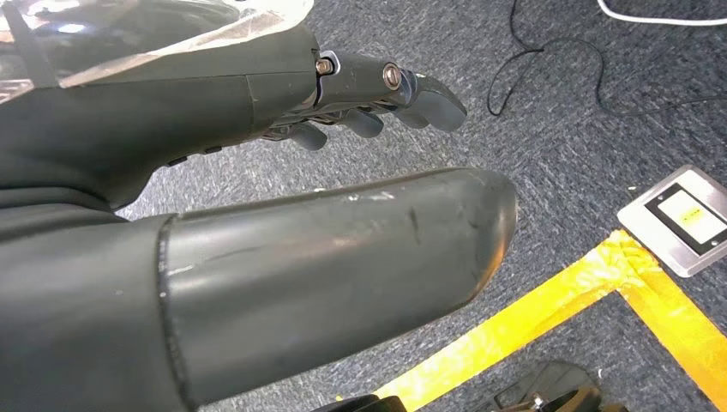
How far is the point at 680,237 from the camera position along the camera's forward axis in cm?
49.3

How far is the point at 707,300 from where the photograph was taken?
46.6cm

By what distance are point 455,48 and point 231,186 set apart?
0.64 meters

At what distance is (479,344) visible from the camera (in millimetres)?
576

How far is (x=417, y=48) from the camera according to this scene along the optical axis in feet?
2.64

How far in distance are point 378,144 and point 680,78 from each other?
50.5cm

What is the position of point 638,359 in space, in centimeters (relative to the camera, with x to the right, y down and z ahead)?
(36.1, 20.5, 48.1)

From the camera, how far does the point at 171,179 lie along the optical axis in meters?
1.11

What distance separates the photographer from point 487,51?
71.9cm

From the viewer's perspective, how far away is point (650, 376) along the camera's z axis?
471 mm

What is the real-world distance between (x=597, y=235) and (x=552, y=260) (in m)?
0.07

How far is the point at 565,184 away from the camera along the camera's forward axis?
0.58 meters

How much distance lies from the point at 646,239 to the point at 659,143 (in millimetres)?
146

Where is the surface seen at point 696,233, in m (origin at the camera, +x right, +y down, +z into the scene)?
(0.442, 0.041, 0.486)
